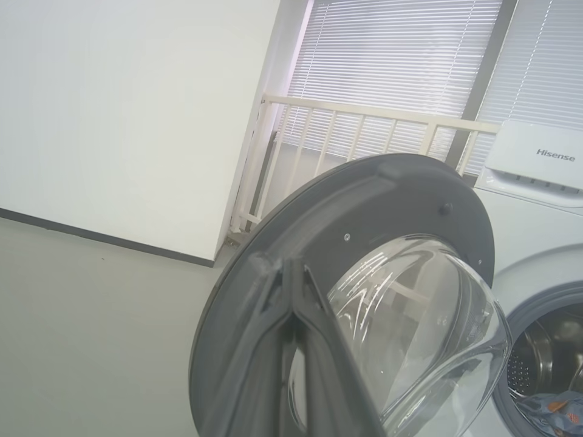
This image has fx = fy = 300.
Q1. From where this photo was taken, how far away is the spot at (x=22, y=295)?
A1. The spot at (x=22, y=295) sits about 3.3 feet away.

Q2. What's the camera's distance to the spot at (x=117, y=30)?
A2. Depth: 4.7 feet.

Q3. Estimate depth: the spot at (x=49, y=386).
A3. That's 2.3 feet.

